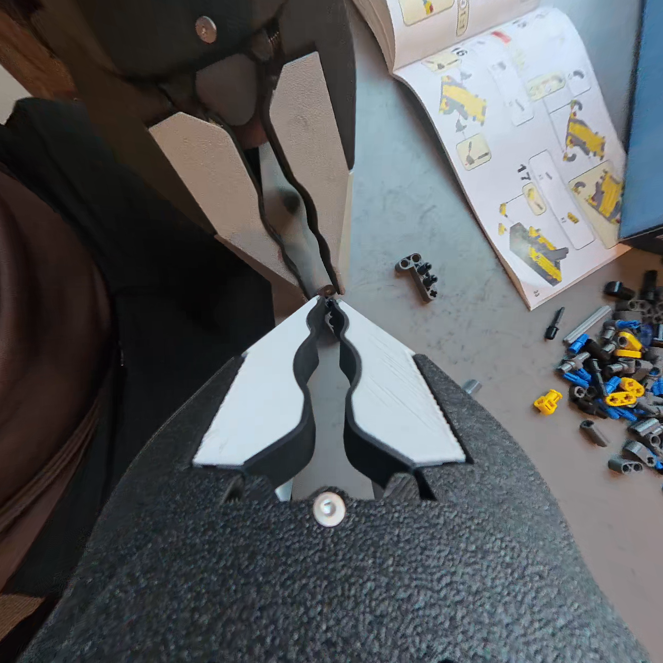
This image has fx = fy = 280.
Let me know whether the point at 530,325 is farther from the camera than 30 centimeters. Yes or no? No.
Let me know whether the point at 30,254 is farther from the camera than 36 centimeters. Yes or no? No.
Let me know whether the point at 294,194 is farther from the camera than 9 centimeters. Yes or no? Yes.
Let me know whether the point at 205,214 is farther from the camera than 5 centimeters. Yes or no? Yes.
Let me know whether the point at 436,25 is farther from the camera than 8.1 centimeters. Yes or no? Yes.
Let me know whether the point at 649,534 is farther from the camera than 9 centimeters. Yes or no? Yes.
